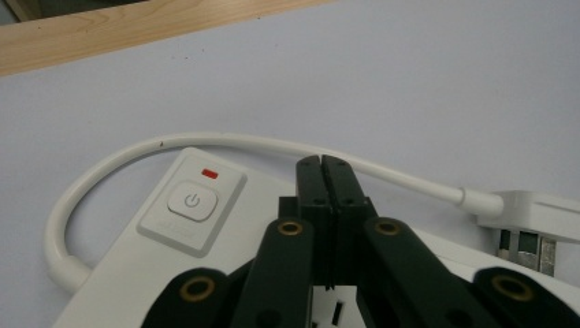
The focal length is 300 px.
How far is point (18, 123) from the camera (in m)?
0.162
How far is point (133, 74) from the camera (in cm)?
19.0
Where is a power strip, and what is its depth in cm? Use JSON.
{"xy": [196, 227], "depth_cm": 11.0}
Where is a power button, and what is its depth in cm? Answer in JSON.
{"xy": [192, 202], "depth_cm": 11.5}
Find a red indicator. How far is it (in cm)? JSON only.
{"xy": [209, 174], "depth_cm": 12.3}
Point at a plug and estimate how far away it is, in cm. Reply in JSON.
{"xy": [536, 222], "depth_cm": 11.9}
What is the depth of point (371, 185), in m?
0.160
